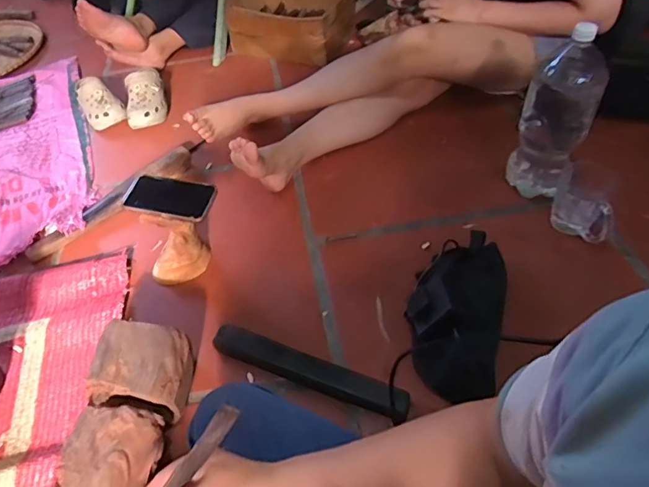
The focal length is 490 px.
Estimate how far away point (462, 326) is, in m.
0.684
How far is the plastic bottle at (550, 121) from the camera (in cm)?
83.6
